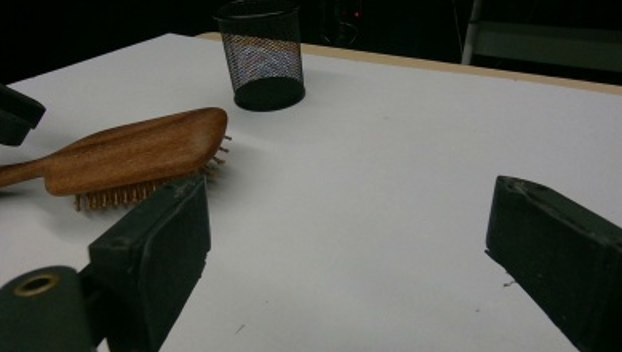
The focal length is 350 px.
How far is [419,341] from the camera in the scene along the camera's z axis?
0.550 ft

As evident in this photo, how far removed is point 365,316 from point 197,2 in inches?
62.91

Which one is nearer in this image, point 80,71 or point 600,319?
point 600,319

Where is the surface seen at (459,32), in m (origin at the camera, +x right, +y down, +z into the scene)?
(0.775, -0.745, 1.774)

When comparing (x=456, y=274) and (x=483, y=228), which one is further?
(x=483, y=228)

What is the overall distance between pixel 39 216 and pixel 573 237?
322 mm

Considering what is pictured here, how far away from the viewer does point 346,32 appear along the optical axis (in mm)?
1980

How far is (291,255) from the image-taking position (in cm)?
21.7

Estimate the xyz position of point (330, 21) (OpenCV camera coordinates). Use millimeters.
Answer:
(106, -843, 1879)

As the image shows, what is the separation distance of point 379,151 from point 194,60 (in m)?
0.361

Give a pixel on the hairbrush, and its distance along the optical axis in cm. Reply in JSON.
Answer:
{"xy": [130, 151], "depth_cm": 24.0}

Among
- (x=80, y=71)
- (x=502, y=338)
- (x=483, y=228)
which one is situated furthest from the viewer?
(x=80, y=71)

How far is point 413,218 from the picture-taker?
0.764 ft

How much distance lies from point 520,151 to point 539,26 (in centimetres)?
150.7

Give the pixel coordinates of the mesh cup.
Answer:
[264,52]

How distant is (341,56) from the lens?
55.4 centimetres

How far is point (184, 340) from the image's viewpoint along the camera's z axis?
17.9cm

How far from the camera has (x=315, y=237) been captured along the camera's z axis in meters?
0.227

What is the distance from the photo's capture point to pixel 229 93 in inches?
16.46
